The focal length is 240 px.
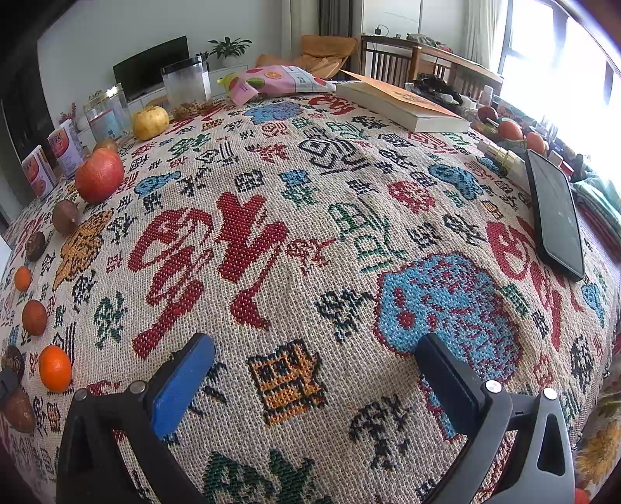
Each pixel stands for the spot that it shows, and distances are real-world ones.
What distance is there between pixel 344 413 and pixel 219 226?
13.9cm

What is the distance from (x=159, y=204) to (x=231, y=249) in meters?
0.096

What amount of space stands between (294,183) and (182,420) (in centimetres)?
17.9

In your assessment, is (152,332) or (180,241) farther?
(180,241)

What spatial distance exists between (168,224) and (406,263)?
0.578 feet

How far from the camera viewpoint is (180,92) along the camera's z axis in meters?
0.289

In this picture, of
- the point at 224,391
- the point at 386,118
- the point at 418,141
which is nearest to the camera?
the point at 224,391

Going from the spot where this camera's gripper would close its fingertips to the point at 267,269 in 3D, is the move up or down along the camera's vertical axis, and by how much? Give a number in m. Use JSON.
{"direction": "up", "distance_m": 0.035}

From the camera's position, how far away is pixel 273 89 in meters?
0.325

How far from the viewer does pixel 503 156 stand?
0.666 ft

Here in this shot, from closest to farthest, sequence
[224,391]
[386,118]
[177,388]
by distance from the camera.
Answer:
[177,388] < [224,391] < [386,118]

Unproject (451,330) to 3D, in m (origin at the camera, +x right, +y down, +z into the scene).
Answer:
(0.075, 0.034, 0.111)

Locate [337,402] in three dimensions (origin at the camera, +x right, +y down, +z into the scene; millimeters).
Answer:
(10, 60, 93)

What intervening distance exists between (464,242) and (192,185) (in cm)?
22.0

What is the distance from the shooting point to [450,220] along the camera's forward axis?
0.528ft

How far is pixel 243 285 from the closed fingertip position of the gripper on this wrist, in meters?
0.049

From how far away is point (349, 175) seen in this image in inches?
7.59

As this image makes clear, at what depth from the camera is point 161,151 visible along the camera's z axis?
9.75 inches

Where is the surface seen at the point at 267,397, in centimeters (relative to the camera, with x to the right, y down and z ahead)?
(-2.1, 5.9, 9.5)

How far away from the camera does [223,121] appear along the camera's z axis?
28.8cm

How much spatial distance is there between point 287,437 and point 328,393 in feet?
0.090

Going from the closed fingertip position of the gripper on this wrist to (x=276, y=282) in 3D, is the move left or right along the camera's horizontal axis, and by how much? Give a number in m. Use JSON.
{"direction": "left", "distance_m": 0.022}

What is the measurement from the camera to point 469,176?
0.648ft

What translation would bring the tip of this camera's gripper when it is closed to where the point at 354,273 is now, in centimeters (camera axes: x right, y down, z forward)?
(2.1, -3.3, 0.3)

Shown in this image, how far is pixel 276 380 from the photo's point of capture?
10.1cm

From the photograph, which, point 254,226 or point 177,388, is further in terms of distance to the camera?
point 254,226

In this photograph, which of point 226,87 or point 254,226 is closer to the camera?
point 254,226
